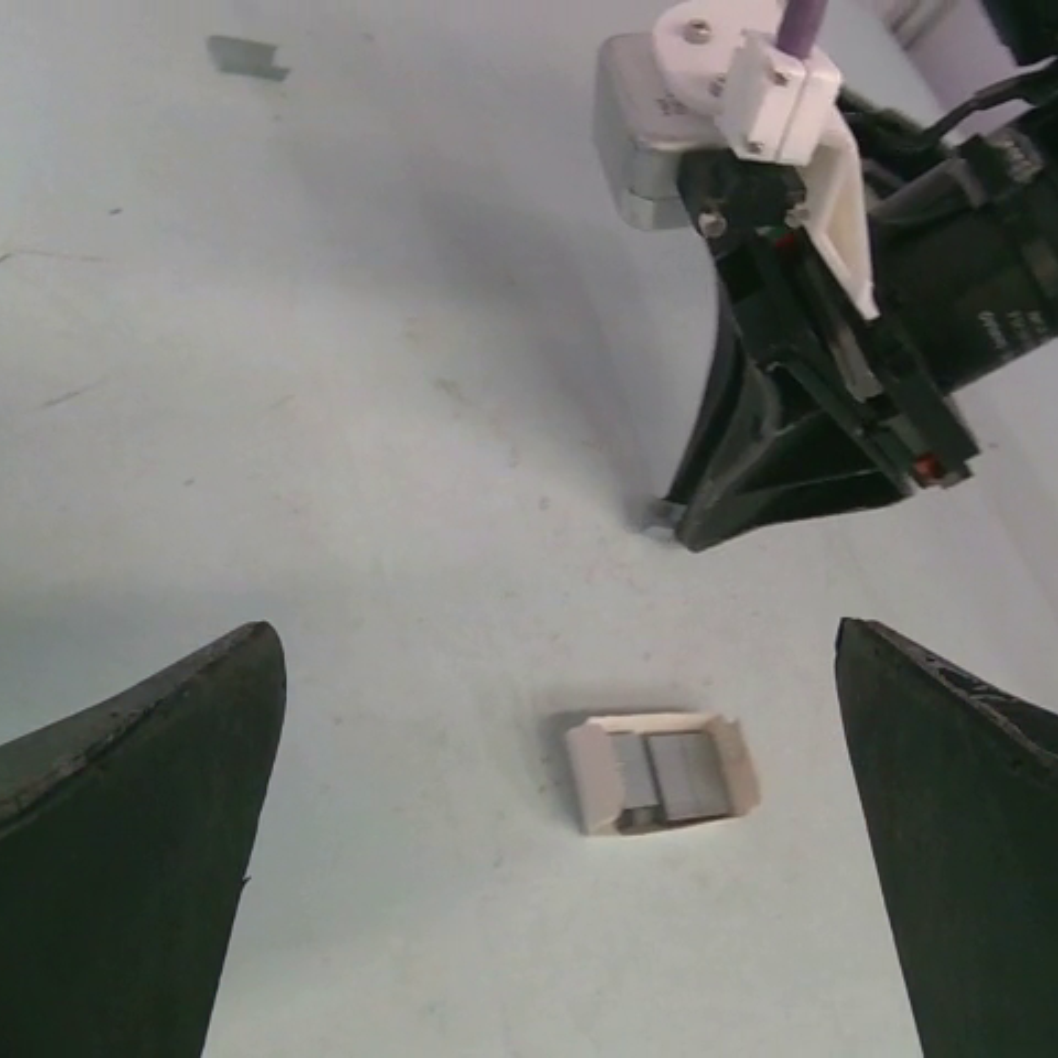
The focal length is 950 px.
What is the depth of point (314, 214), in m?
0.338
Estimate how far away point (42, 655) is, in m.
0.218
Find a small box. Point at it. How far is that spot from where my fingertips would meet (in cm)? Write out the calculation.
Where the fingertips would meet: pixel (559, 645), depth ≈ 14.9 cm
Small box: pixel (664, 772), depth ≈ 29.1 cm
Forward = object depth − fingertip depth = 29.1 − 14.9 = 14.2 cm
Right of the fingertips ≈ 3.1 cm
Down from the fingertips ≈ 5.6 cm
Distance = √(forward² + right² + down²) = √(14.2² + 3.1² + 5.6²) = 15.6 cm
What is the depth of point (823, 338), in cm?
23.4
